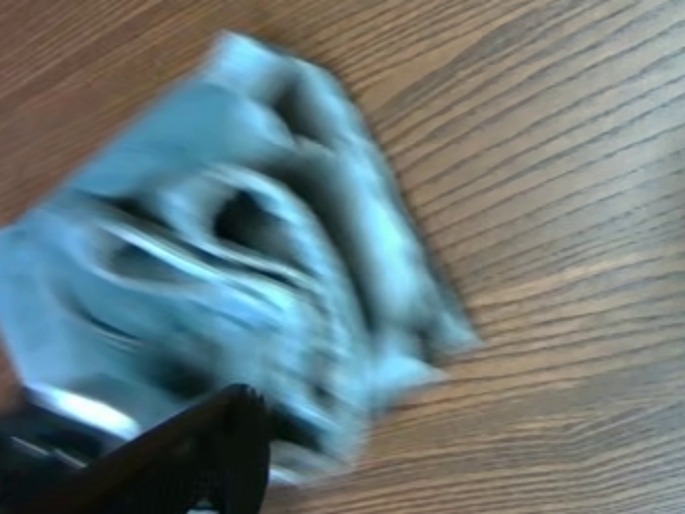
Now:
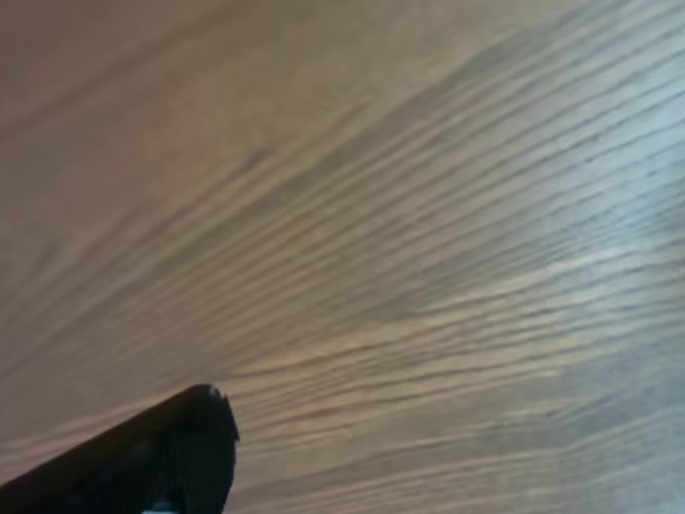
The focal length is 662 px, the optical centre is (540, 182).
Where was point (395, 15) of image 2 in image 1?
out of view
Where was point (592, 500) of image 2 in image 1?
out of view
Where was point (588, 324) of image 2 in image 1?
[607, 334]
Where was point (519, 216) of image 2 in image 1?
[531, 216]
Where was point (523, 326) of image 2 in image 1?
[536, 334]
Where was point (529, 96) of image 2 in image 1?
[541, 84]
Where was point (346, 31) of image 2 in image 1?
[337, 10]
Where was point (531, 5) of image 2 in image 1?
out of view
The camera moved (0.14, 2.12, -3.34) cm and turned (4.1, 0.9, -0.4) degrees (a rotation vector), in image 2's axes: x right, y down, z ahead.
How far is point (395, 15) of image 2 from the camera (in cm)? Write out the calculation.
In image 1: out of view, so can't triangulate
Depth ≈ 36.5 cm
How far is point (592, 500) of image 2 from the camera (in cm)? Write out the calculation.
In image 1: out of view, so can't triangulate
Depth ≈ 34.3 cm
